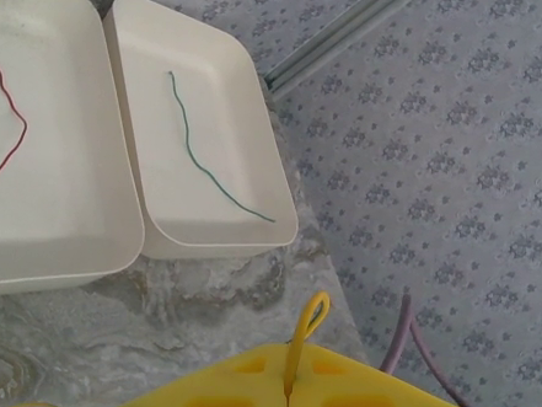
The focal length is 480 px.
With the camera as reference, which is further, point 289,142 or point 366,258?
point 289,142

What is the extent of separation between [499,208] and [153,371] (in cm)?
55.6

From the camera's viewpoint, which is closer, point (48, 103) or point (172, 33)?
point (48, 103)

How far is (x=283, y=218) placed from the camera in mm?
712

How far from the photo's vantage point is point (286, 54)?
0.939 meters

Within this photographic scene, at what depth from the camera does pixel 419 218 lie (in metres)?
0.827

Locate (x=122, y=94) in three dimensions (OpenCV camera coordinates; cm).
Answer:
(-17.4, -12.8, 56.5)

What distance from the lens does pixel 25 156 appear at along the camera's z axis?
1.730 ft

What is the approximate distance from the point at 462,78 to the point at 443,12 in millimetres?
117

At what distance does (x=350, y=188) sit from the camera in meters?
0.914

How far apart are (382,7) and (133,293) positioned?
2.090 ft

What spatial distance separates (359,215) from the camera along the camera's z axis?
0.904 m

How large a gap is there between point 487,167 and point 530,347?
279 millimetres

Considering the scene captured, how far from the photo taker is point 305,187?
979 millimetres

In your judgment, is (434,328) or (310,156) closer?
(434,328)

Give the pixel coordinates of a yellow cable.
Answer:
(307, 319)

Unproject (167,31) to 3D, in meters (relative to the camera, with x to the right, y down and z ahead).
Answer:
(-0.155, -0.259, 0.719)

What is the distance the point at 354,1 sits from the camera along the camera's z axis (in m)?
0.840
